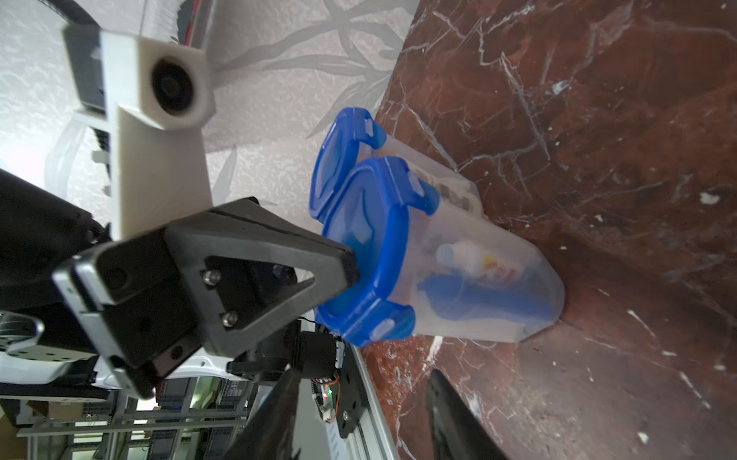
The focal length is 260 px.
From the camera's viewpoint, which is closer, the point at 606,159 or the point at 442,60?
the point at 606,159

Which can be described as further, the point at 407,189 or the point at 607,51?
the point at 607,51

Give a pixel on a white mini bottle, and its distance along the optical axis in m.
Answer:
(470, 254), 0.127 m

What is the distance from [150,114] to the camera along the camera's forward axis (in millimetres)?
107

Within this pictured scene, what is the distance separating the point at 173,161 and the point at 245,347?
0.093 metres

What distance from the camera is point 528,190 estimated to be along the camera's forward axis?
21.0 cm

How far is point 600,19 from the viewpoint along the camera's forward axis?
193 millimetres

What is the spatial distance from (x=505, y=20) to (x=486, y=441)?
0.362 metres

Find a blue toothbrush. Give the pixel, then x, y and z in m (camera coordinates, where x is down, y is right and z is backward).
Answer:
[487,303], at (0.035, 0.067, -0.136)

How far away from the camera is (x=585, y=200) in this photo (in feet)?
0.570

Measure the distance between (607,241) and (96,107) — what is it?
27.4cm

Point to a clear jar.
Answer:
(479, 279)

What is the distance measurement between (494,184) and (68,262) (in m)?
0.283

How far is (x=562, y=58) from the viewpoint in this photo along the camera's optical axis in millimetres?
212

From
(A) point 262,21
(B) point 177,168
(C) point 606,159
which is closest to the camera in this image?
(B) point 177,168

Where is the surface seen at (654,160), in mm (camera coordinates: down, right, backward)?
(-38, 170, -149)

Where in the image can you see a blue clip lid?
(359, 247)

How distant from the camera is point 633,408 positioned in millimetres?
133

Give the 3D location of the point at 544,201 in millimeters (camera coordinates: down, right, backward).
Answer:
(-22, 141, -198)

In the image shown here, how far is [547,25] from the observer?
0.762 ft

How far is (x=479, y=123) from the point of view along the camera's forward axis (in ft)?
0.908
